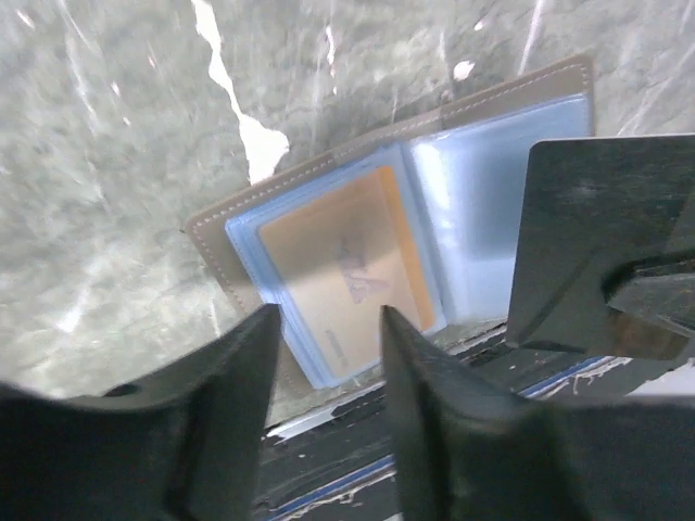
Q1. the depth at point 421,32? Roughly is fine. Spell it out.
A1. Fifteen centimetres

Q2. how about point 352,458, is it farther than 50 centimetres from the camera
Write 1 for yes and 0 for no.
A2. 0

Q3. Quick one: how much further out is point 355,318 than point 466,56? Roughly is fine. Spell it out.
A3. Three centimetres

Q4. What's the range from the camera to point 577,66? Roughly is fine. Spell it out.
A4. Seventeen centimetres

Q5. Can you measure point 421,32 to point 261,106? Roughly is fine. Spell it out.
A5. Six centimetres

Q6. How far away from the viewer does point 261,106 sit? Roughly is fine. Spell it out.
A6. Fourteen centimetres

